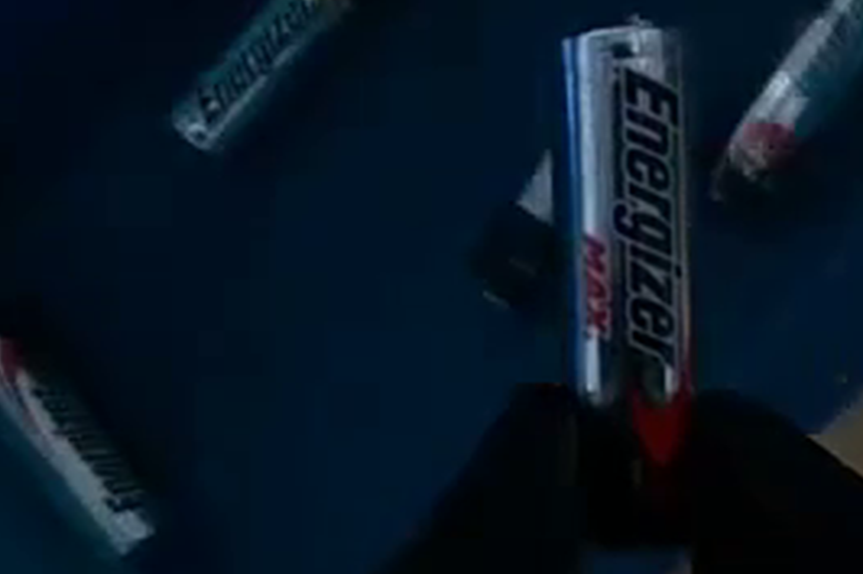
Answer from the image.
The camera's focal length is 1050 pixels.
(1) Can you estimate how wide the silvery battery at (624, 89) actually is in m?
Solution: 0.011 m
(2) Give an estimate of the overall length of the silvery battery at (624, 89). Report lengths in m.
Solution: 0.037 m
